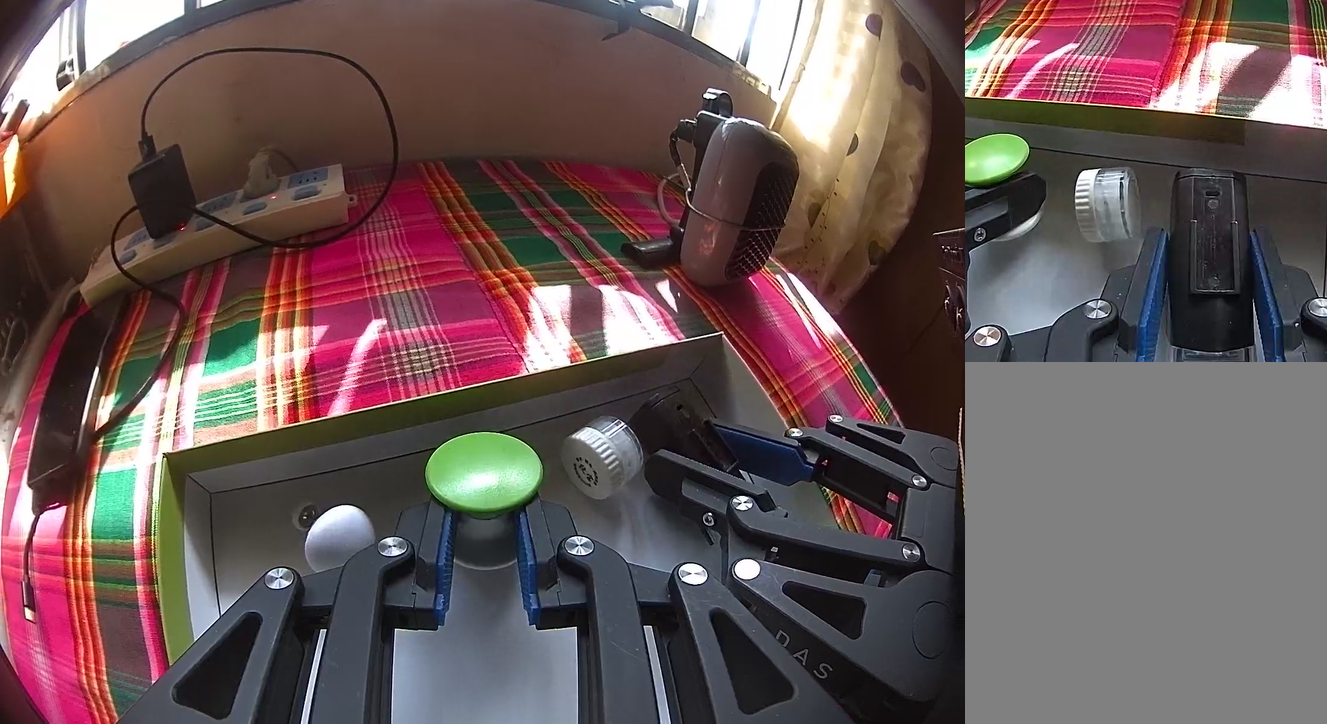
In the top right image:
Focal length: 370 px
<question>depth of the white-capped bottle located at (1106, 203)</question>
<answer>12.2 centimeters</answer>
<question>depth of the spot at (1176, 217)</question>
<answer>12.1 centimeters</answer>
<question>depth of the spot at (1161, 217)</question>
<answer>14.4 centimeters</answer>
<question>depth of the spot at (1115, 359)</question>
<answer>7.3 centimeters</answer>
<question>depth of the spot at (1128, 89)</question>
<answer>18.4 centimeters</answer>
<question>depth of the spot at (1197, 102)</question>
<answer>17.3 centimeters</answer>
